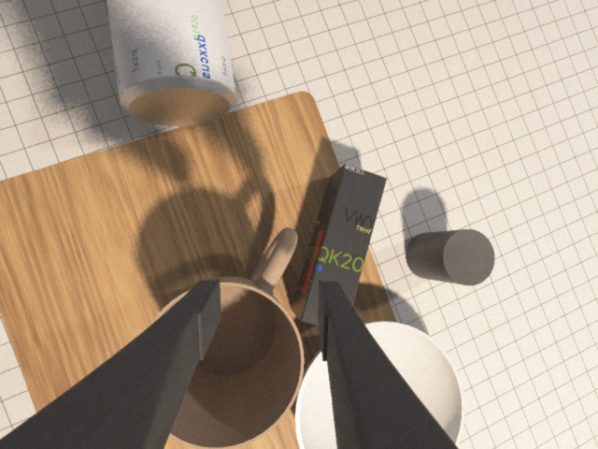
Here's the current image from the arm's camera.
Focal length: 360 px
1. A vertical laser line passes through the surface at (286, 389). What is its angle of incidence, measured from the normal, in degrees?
90 deg
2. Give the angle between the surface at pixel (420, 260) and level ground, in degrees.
90 deg
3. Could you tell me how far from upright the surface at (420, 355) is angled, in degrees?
43 deg
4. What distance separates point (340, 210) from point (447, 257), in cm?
7.1 centimetres
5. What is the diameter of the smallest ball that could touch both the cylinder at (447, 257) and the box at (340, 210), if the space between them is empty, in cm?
4.3 centimetres
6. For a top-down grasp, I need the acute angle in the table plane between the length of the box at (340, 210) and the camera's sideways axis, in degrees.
73 deg
